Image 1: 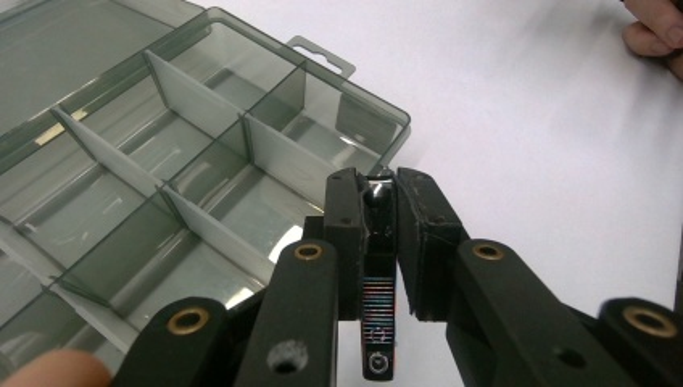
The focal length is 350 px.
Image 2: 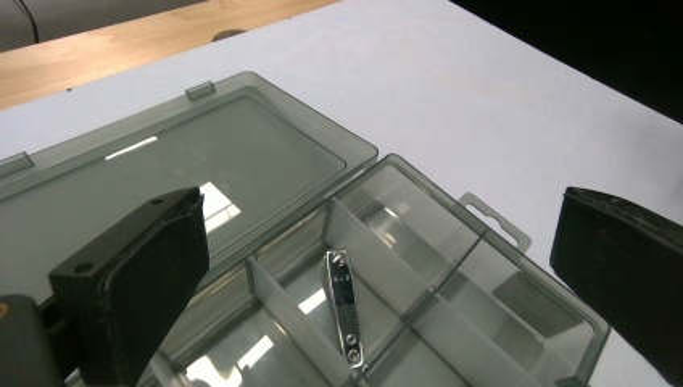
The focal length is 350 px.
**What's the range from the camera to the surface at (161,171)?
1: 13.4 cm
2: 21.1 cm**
2

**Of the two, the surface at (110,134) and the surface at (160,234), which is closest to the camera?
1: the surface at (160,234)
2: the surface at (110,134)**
1

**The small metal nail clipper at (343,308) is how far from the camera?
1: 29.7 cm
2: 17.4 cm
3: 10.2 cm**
2

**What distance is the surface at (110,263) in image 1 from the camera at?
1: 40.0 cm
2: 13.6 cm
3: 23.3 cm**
2

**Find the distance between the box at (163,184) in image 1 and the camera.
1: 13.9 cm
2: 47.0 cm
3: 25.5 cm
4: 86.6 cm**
1

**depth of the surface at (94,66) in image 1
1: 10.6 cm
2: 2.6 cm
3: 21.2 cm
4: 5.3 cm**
3

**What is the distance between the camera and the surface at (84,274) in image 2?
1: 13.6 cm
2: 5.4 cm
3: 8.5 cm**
2

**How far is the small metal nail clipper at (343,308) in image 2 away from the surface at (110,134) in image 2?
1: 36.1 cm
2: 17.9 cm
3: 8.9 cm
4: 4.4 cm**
2

